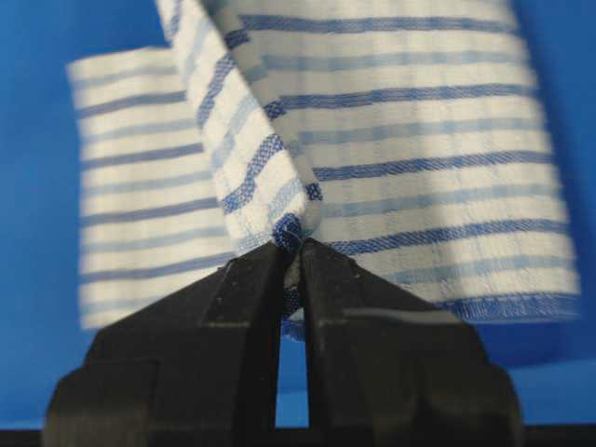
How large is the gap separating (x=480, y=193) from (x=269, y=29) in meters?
0.111

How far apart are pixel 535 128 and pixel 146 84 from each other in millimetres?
166

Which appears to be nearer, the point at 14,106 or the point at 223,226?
the point at 223,226

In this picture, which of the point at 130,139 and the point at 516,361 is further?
the point at 130,139

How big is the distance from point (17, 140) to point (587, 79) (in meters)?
0.259

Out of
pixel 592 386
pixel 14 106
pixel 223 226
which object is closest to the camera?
pixel 592 386

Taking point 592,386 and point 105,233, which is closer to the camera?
point 592,386

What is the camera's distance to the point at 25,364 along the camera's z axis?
257 millimetres

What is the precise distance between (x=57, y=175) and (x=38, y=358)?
8.4 centimetres

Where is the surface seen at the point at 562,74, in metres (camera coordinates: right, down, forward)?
(0.111, -0.065, 0.249)

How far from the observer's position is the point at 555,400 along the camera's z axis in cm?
21.2

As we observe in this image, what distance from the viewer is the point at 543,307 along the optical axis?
8.63 inches

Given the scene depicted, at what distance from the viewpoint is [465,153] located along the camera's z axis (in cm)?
23.8

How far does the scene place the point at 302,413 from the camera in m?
0.228

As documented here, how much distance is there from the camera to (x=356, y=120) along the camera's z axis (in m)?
0.246

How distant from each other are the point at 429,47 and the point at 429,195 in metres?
0.065

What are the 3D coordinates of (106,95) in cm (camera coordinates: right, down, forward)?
(-8.5, -6.2, 27.4)

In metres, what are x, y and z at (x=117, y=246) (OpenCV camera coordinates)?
(-0.072, 0.006, 0.248)

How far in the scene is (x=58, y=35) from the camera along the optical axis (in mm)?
308

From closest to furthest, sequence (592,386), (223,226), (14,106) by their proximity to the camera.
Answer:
(592,386)
(223,226)
(14,106)

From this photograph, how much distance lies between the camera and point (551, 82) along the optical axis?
0.816 ft

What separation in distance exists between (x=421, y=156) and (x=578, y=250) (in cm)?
6.8

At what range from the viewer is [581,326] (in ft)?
0.716
